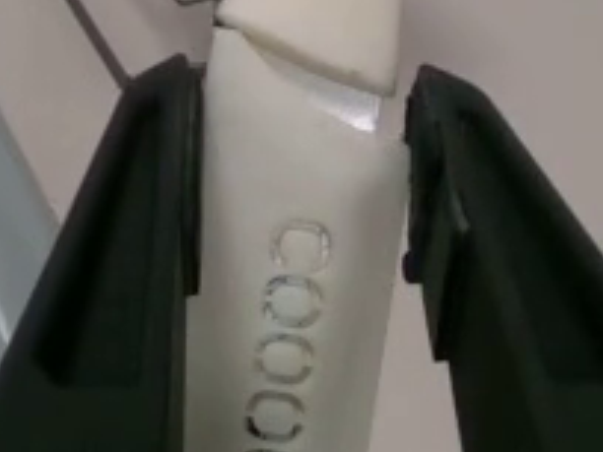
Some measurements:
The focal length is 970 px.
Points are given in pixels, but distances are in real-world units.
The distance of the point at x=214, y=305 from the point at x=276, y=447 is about 2.1 centimetres.
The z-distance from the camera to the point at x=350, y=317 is 11.9 centimetres.
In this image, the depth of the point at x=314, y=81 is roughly 11.0 centimetres.
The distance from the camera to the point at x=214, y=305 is 11.6 centimetres.
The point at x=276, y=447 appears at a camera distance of 12.3 centimetres.
